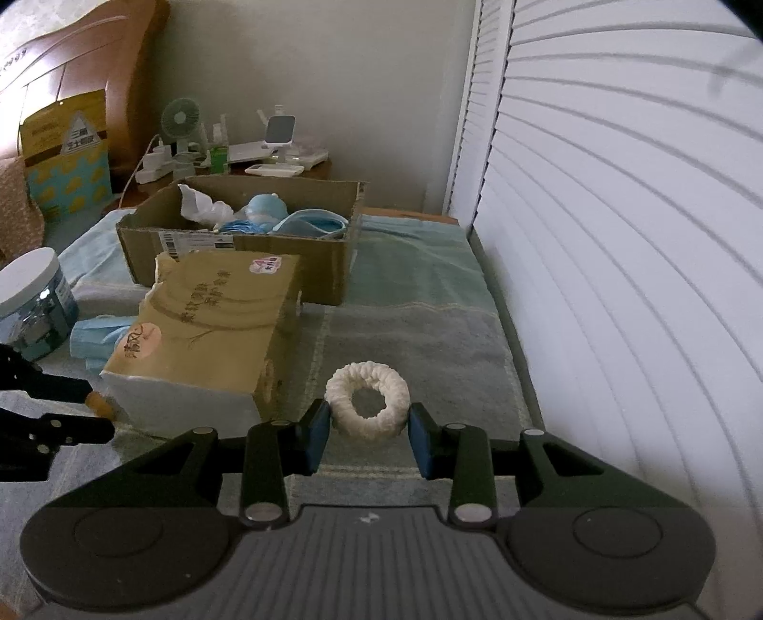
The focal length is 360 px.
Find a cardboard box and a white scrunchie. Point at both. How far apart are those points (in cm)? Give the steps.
Cardboard box: pixel (147, 237), depth ≈ 26.3 cm
White scrunchie: pixel (380, 377), depth ≈ 13.5 cm
Offset across the image ≈ 22.5 cm
Depth offset = 26.3 − 13.5 = 12.8 cm
Total distance = √(offset across the image² + depth offset²) = √(22.5² + 12.8²) = 25.9 cm
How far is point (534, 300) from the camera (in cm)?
27.5
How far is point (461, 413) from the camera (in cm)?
22.0
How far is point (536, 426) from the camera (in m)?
0.229
